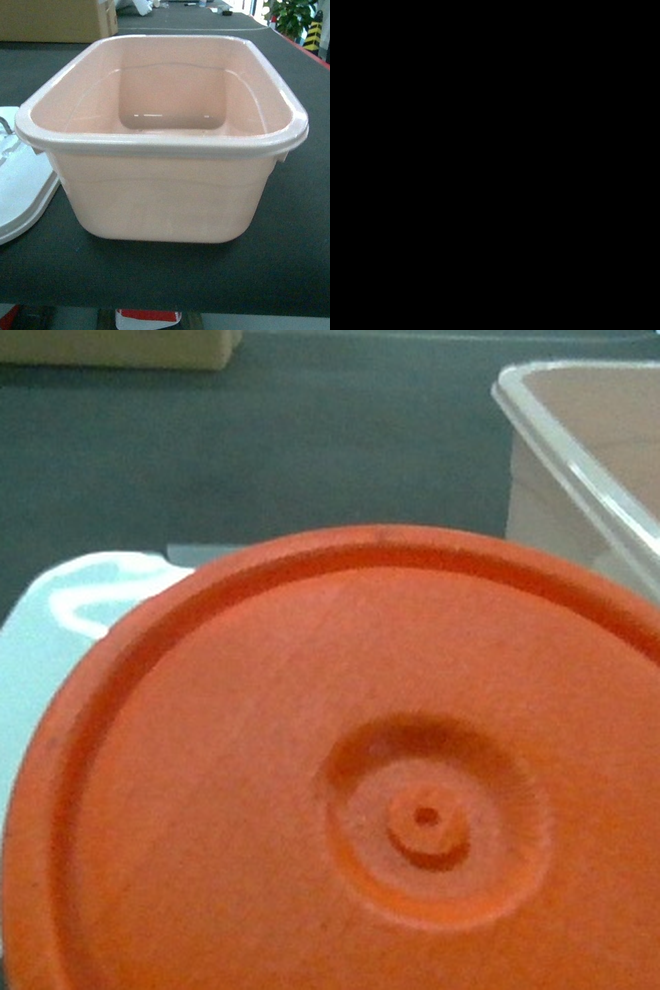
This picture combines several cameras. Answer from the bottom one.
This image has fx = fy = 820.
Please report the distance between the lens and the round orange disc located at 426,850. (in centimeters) 7.0 centimeters
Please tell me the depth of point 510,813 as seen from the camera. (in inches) 2.8 inches
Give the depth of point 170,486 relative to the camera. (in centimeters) 71.9 centimeters
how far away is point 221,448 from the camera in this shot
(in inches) 32.4 inches
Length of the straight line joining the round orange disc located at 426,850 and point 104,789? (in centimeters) 2.8 centimeters
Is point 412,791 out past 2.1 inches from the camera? Yes
